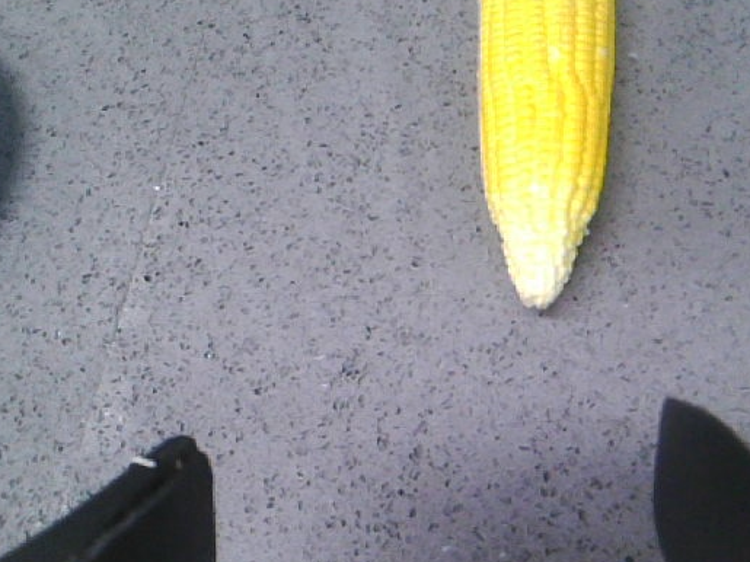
[request] Along the gripper's forward direction, how far do the fingertips have left to the corn seen at column 548, row 3?
[reply] 17.1 cm
[request] Before grasping, in my camera's picture, do I need to go up or down to point straight at the corn seen at column 548, row 3?
[reply] up
[request] What is the lateral distance, with direction, from the gripper tips to the corn seen at column 548, row 3?
[reply] 3.8 cm right
